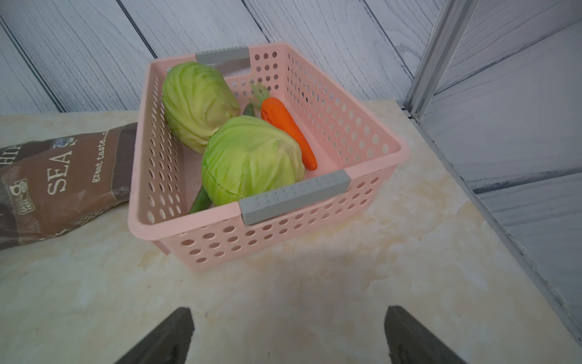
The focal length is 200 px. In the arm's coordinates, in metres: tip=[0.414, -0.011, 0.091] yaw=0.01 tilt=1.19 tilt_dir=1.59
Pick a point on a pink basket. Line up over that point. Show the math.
Pink basket: pixel (293, 197)
Going straight down, the gripper lands at: (289, 340)
Offset right in the image ~ 0.002 m
Offset up in the image ~ 0.062 m
Image right, in the arm's axes = (cos(yaw), sin(yaw)) = (cos(0.01), sin(0.01)) = (1.000, 0.010)
Image up, in the arm's axes = (-sin(yaw), cos(yaw)) = (-0.010, 1.000)
Move = offset right * image right + offset up * image up = 0.002 * (1.000, 0.010) + 0.062 * (-0.010, 1.000) = (0.001, 0.062) m
Goal = tip + move = (0.414, -0.011) + (0.001, 0.062) = (0.415, 0.051) m
Length of the move = sqrt(0.001**2 + 0.062**2) = 0.062 m
Lined up before moving (within 0.02 m)? 0.062 >= 0.02, so no
